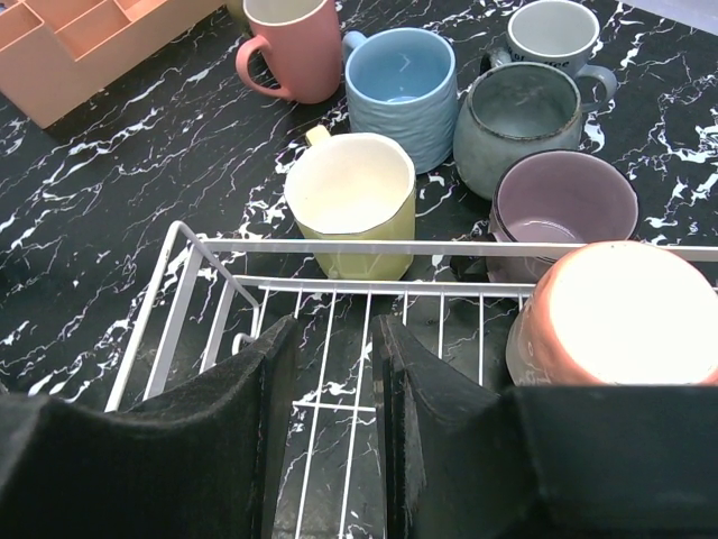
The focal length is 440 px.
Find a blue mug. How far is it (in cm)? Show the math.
Pixel: (399, 72)
Edge pixels: (348, 105), (457, 97)
Size in the image = √((457 - 348)² + (105 - 97)²) = 109 px
Real size ≈ 8.9 cm
Depth = focal length · real size / size in the image = 440 · 8.9 / 109 = 35.9 cm
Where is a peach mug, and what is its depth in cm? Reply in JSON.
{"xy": [622, 313], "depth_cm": 19.5}
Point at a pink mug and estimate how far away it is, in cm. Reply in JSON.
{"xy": [297, 36], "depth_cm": 38.7}
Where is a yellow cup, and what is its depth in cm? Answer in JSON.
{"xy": [350, 190], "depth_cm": 27.6}
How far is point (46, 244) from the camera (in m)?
0.44
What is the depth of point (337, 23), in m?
0.41
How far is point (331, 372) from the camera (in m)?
0.34
